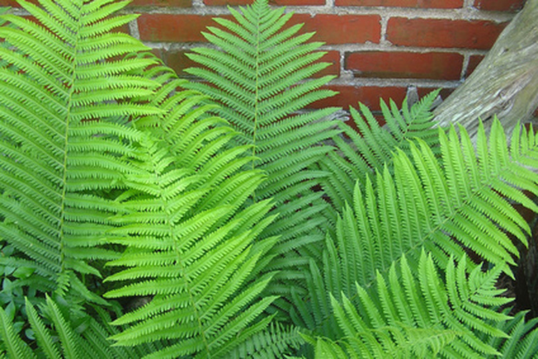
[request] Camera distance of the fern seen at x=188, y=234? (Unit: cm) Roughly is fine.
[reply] about 94 centimeters
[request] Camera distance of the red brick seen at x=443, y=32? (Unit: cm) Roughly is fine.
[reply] about 124 centimeters
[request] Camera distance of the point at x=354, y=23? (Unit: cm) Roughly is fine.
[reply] about 124 centimeters
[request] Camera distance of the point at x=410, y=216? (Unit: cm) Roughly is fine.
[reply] about 103 centimeters
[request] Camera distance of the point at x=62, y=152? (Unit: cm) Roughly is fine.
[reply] about 101 centimeters
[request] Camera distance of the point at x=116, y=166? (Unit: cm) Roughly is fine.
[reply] about 98 centimeters
